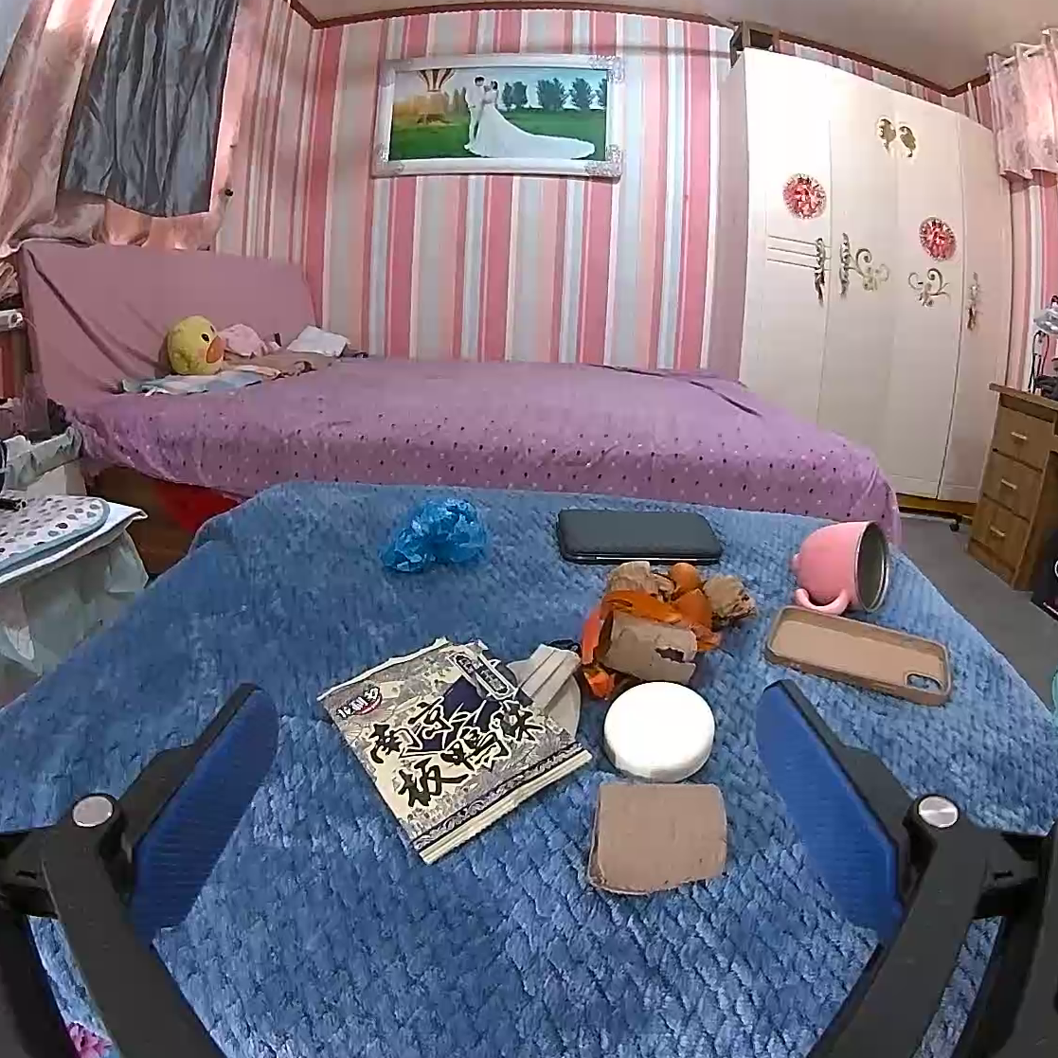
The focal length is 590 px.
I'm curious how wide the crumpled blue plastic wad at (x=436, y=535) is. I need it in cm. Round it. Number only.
6

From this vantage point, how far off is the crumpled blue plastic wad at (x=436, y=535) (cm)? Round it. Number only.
49

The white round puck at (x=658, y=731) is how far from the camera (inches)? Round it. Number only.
11

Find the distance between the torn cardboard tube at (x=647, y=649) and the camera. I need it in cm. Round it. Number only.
33

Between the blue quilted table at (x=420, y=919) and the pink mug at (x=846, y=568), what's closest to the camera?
blue quilted table

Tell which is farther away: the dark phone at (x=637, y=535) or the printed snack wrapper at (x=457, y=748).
dark phone

